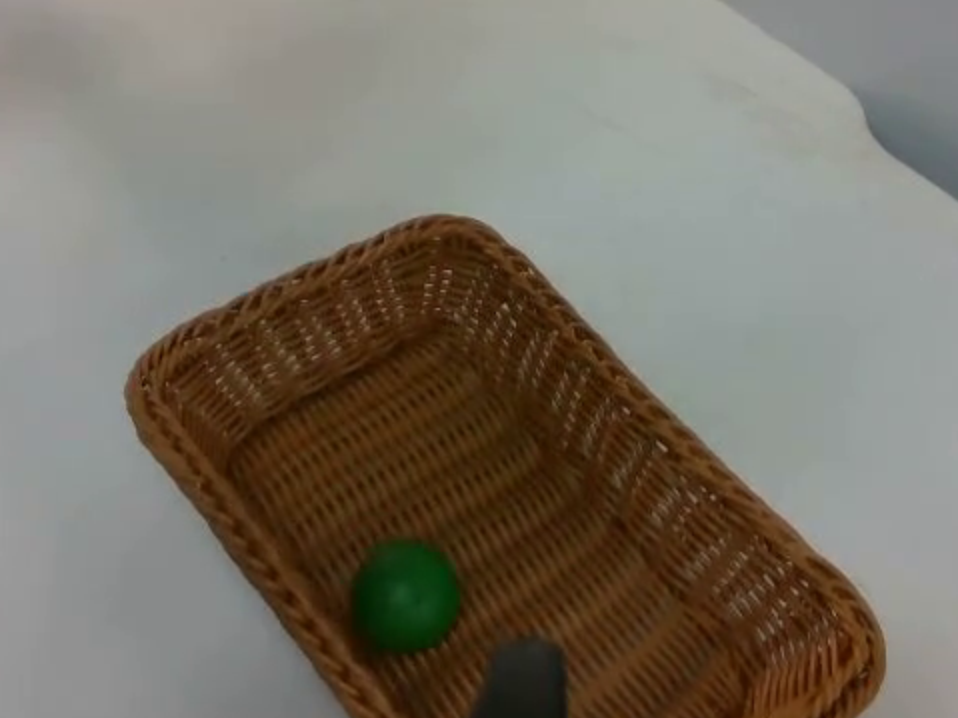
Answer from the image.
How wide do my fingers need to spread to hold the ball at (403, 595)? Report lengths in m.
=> 0.04
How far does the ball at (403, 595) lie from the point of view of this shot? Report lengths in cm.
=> 48
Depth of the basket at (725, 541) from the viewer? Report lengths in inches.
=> 20
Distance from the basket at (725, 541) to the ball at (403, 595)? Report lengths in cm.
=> 14
